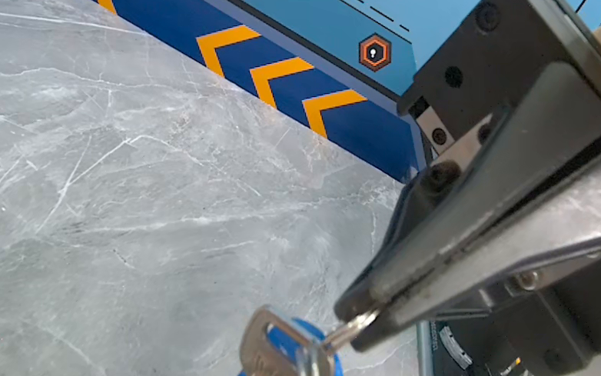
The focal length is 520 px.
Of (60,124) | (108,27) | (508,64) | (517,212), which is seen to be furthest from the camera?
(108,27)

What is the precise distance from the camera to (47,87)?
457mm

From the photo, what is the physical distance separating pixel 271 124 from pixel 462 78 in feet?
1.500

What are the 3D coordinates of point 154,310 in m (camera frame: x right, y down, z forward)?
(-0.092, 0.071, 0.336)

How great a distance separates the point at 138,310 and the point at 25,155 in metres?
0.146

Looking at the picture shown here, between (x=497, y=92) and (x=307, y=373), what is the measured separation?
0.098 m

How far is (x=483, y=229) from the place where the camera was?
0.365 feet

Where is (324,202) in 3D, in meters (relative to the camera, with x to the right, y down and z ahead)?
(0.026, 0.013, 0.538)

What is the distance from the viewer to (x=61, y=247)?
337 mm

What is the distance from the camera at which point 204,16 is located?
0.685 m

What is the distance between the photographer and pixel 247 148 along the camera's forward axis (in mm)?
545

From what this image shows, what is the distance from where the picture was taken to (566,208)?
114 mm

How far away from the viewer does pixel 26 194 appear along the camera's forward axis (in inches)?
14.02

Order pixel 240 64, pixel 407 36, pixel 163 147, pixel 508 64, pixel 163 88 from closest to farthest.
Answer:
pixel 508 64 → pixel 163 147 → pixel 163 88 → pixel 407 36 → pixel 240 64

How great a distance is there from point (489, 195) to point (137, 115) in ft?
1.413

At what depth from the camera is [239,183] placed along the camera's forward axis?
48.8cm

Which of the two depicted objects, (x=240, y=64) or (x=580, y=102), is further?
(x=240, y=64)

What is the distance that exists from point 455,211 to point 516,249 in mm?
15

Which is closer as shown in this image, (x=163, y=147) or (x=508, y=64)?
(x=508, y=64)

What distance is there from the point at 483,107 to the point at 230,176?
1.153 feet

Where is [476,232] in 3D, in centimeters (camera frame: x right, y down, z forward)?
(3.8, 0.9, 11.0)

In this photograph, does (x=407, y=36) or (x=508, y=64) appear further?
(x=407, y=36)

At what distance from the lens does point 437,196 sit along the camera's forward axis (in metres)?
0.157
